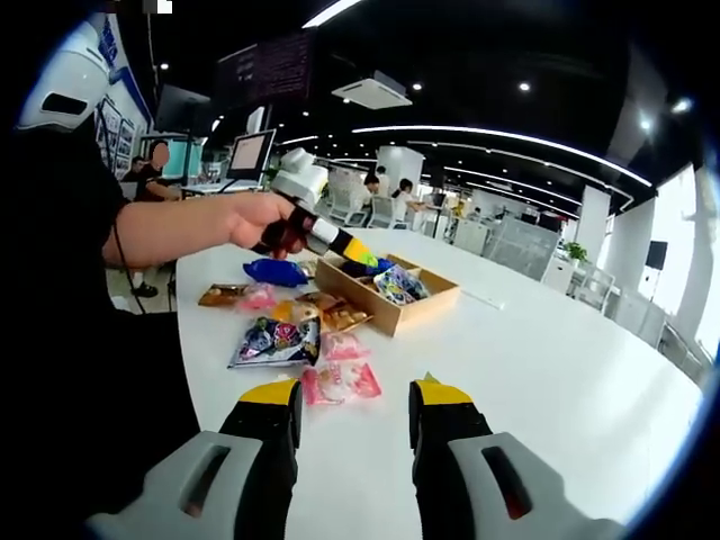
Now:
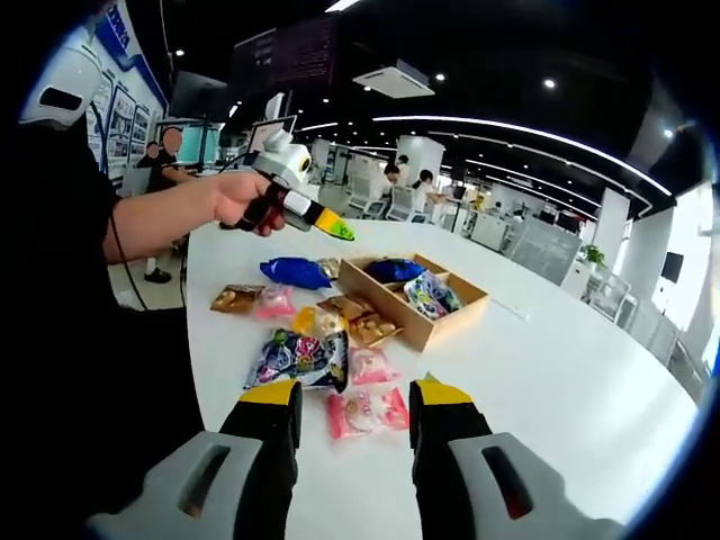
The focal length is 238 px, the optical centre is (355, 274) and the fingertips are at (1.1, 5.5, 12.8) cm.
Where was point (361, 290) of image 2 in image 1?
[336, 286]
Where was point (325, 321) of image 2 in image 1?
[301, 310]
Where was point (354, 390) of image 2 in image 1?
[326, 364]
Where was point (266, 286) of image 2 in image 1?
[248, 284]
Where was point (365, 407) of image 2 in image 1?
[335, 377]
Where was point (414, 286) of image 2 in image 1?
[383, 278]
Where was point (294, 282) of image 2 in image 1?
[274, 281]
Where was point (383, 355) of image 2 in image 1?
[355, 337]
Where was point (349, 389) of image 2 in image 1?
[321, 362]
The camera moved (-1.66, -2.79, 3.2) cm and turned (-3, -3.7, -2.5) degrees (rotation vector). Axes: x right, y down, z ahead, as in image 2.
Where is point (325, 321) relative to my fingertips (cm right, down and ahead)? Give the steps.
In image 1: (301, 310)
Lens distortion: small
With the camera's turn undone = (301, 310) rotated by (3, 3.7, 2.5) degrees = (316, 295)
Shift in y = 295 - 321 = -26 px
Pixels from centre = 295 - 274 = 21 px
Depth = (focal length * move down - pixels from centre * move ahead) / shift = (238 * (-2.79) - 21 * 3.2) / (-26) = (-664.02 - 67.2) / (-26) = -731.22 / (-26) = 28.1 cm
Right of the camera: about -3.6 cm
Down from the camera: about 5.7 cm
From the fingertips = (right, down, depth) - fingertips = (-3.6, 5.7, 28.1) - (1.1, 5.5, 12.8) = (-4.7, 0.2, 15.3) cm
Between the fingers? no
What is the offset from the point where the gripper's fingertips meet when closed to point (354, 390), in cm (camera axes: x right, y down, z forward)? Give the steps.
In image 1: (326, 364)
Lens distortion: too large to triangulate
Depth by eye: about 19.1 cm
Right of the camera: about -0.1 cm
Down from the camera: about 10.3 cm
From the fingertips = (right, down, depth) - fingertips = (-0.1, 10.3, 19.1) - (1.1, 5.5, 12.8) = (-1.2, 4.8, 6.3) cm
Between the fingers? no
